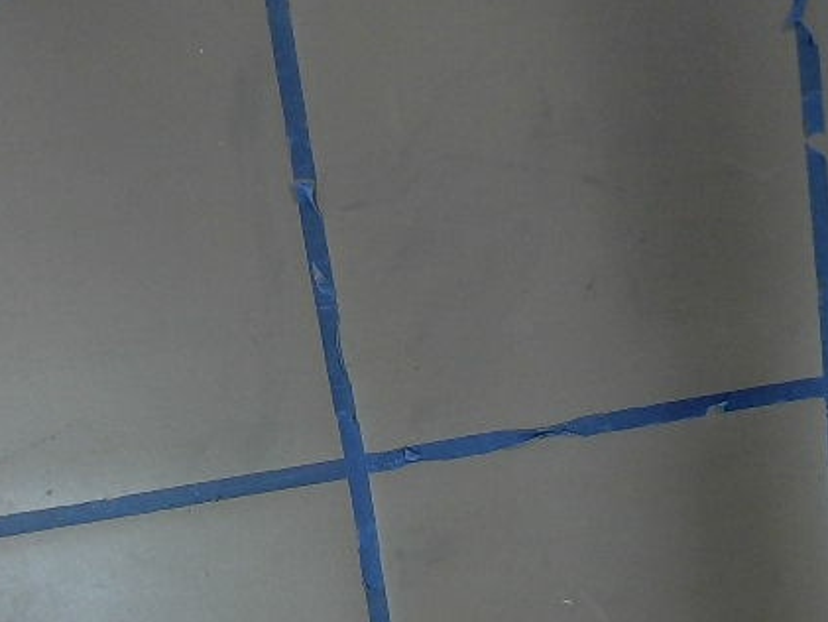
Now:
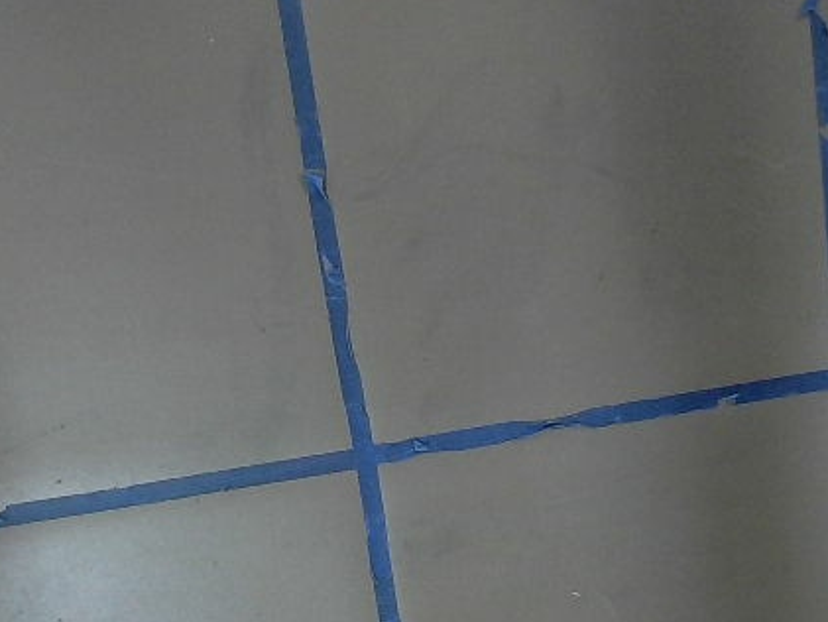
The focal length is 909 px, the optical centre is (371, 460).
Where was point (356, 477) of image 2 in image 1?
[348, 486]
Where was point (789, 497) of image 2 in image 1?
[778, 503]
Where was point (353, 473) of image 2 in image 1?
[344, 482]
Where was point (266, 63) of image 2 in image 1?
[255, 74]
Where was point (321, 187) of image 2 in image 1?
[311, 198]
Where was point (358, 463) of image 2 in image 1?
[349, 472]
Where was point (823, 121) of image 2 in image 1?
[808, 130]
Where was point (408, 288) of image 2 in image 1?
[398, 297]
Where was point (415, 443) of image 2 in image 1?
[406, 452]
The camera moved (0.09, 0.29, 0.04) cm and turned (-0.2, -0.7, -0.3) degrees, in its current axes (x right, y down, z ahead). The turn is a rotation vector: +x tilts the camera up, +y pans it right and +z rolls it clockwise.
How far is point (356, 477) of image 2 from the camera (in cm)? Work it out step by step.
Same point in image 1: (348, 486)
Lens distortion: small
Without the rotation = (348, 486) rotated by (0.2, 0.7, 0.3) degrees = (359, 483)
Shift in y = 483 − 477 = 6 px, too small to triangulate
Depth by eye ≈ 44.0 cm
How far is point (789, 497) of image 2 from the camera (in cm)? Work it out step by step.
Same point in image 1: (778, 503)
Lens distortion: small
Without the rotation = (778, 503) rotated by (0.2, 0.7, 0.3) degrees = (791, 502)
Shift in y = 502 − 497 = 5 px, too small to triangulate
Depth by eye ≈ 45.0 cm
